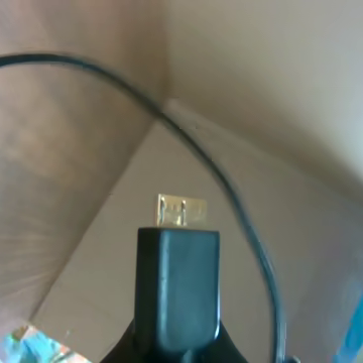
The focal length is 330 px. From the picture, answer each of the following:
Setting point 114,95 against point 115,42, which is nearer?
point 115,42

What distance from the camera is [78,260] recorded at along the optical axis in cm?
94.4

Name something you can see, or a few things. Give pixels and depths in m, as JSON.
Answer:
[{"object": "plug", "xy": [177, 270], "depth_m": 0.072}]

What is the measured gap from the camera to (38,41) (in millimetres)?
364

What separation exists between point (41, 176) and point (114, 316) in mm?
552

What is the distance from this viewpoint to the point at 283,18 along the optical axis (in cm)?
49.6

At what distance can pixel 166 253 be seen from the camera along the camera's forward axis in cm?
7.2

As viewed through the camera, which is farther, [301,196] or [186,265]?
[301,196]

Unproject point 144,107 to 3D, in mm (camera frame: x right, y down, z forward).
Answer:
(-94, -189, 832)

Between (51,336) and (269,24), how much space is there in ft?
3.09

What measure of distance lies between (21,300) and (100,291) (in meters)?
0.23

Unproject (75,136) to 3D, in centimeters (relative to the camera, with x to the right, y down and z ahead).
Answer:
(-18.6, -7.8, 57.0)

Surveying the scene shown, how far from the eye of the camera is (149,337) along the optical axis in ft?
0.20

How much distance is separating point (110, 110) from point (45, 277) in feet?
1.55

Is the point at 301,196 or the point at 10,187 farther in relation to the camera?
the point at 301,196

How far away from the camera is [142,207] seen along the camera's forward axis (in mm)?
972

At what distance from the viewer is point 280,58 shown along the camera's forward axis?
22.92 inches

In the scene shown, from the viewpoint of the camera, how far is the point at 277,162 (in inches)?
38.89
